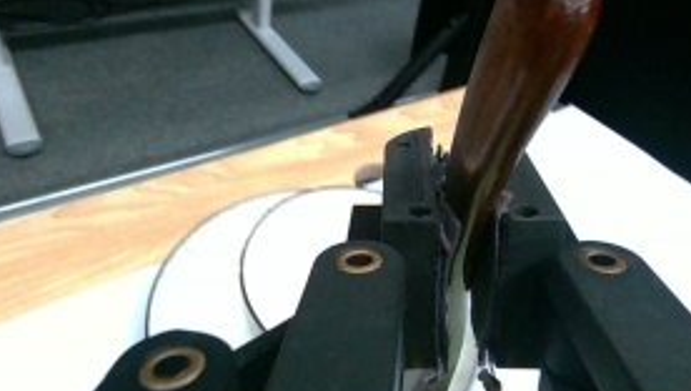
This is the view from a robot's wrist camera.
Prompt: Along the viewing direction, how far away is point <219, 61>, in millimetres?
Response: 1689 millimetres

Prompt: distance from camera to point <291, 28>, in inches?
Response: 75 inches

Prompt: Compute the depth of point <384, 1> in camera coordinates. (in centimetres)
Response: 218 centimetres

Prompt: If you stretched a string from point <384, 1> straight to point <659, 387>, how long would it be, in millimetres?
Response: 2288 millimetres

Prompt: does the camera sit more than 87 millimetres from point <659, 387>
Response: No

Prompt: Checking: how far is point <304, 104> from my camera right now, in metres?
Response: 1.59 metres

